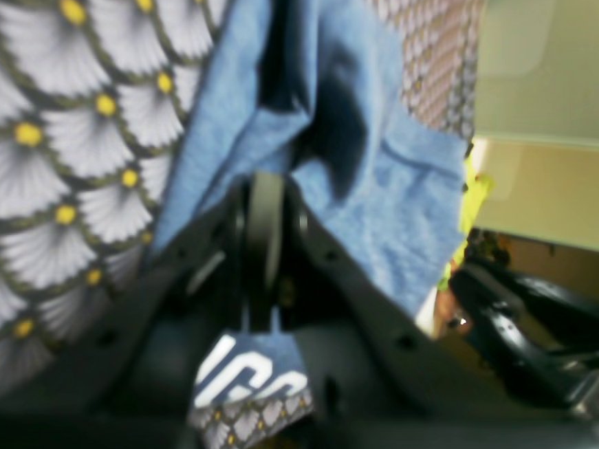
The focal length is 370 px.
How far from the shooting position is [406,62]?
1.217ft

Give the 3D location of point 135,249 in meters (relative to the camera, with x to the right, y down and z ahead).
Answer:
(-0.067, 0.010, 0.145)

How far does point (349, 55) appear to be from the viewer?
16.4 centimetres

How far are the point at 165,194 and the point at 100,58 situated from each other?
2.23 inches

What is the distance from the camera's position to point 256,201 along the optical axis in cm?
10.1

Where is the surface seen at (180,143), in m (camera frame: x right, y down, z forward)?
(-0.051, -0.035, 0.154)

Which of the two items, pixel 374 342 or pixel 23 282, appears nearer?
pixel 374 342

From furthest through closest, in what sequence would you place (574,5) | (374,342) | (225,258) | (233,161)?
(574,5), (233,161), (225,258), (374,342)

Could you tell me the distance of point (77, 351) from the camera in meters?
0.058

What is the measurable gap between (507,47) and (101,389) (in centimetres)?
75.0

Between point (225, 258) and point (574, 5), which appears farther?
point (574, 5)

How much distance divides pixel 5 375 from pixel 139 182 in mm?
79

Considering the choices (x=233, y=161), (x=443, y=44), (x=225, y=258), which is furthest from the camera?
(x=443, y=44)

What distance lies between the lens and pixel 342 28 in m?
0.163

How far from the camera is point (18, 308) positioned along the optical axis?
109 mm

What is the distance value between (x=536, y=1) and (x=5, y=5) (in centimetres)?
74.1

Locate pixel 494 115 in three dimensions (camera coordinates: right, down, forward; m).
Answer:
(0.319, -0.182, 0.660)

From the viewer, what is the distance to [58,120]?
0.108 m

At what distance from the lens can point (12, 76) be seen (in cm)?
9.5

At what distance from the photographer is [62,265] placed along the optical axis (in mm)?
119

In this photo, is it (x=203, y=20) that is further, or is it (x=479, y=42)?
(x=479, y=42)

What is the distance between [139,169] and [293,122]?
74mm

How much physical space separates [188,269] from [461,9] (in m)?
0.569
